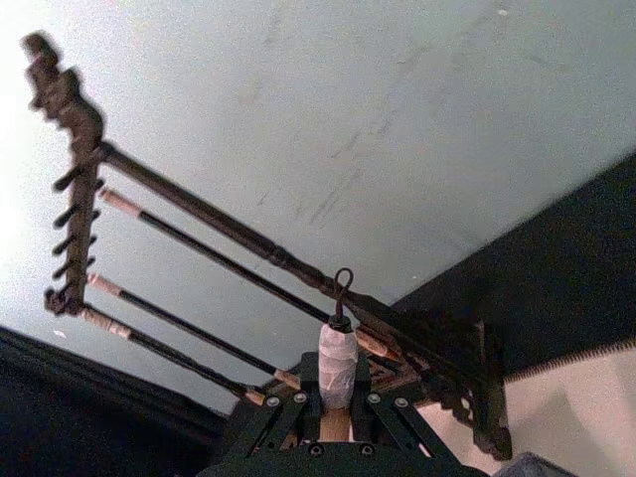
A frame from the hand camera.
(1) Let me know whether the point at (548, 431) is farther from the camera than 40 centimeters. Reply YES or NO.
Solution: NO.
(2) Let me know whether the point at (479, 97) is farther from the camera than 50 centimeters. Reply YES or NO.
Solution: NO.
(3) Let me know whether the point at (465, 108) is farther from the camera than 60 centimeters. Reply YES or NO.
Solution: NO.
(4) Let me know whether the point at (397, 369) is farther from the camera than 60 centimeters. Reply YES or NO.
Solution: NO.
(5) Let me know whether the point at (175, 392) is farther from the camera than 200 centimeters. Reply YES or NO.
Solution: NO.
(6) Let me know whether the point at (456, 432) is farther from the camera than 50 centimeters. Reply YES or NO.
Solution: NO.
